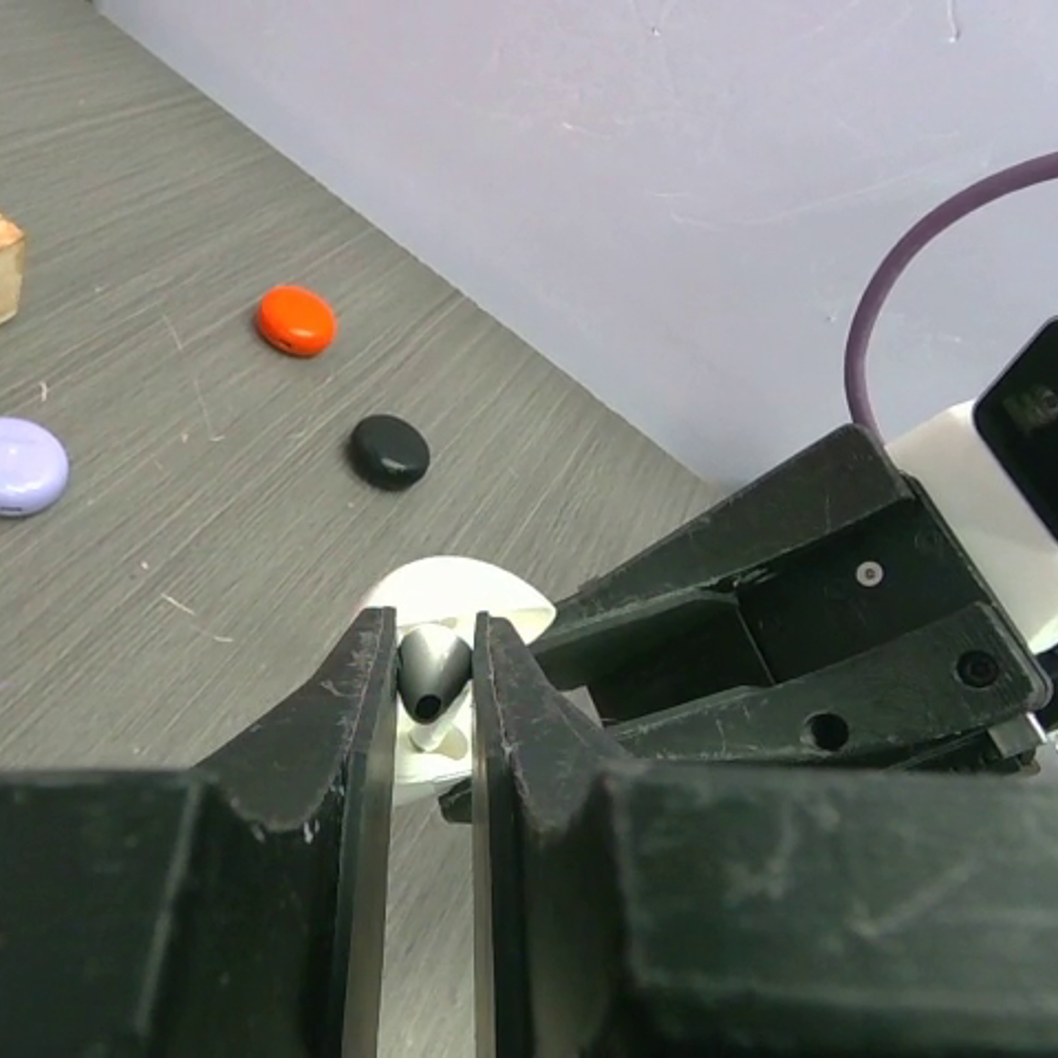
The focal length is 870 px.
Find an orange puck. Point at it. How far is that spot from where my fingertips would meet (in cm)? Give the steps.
Where the fingertips would meet: at (426, 631), depth: about 14.9 cm
Orange puck: at (294, 318), depth: about 53.1 cm
Forward = object depth - fingertip depth = 53.1 - 14.9 = 38.2 cm
Right of the fingertips: about -8.7 cm
Down from the fingertips: about -14.9 cm
Total distance = sqrt(forward^2 + right^2 + down^2) = sqrt(38.2^2 + (-8.7)^2 + (-14.9)^2) = 41.9 cm
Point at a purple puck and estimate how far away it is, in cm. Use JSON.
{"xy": [9, 468], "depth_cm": 37.7}
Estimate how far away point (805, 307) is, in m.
0.617
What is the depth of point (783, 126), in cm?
56.0
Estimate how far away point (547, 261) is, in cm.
67.6
